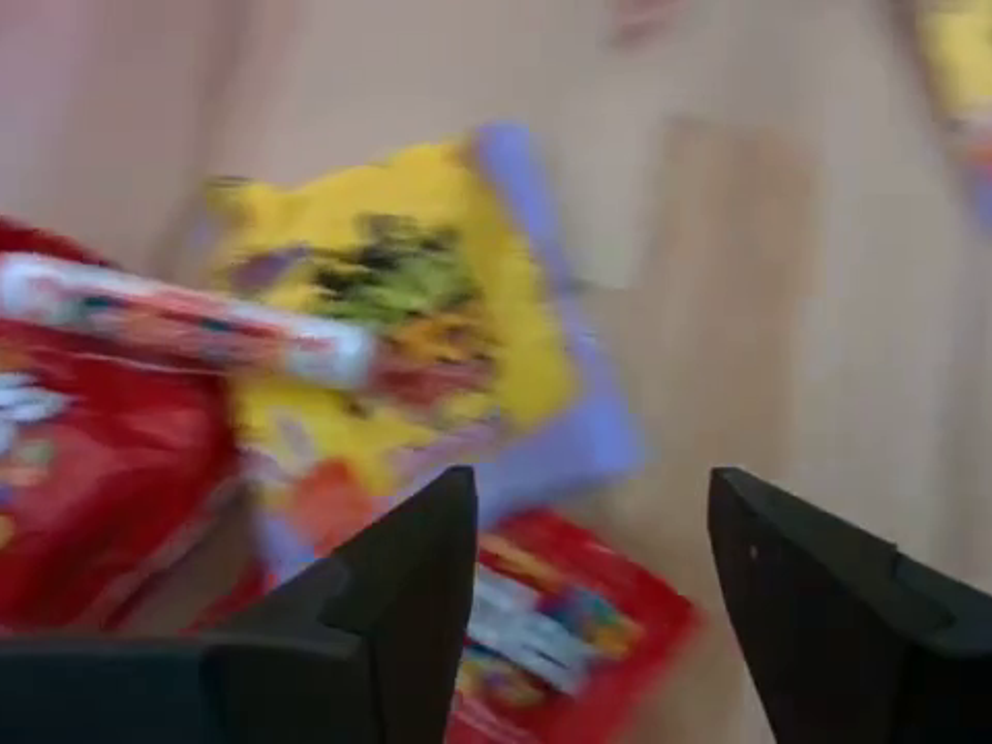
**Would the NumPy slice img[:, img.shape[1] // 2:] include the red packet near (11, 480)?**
no

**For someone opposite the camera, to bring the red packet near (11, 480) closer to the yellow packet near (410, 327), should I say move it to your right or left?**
left

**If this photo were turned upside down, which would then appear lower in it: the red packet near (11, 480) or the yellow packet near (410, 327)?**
the yellow packet

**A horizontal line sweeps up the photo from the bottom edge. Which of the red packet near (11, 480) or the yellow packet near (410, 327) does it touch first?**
the red packet

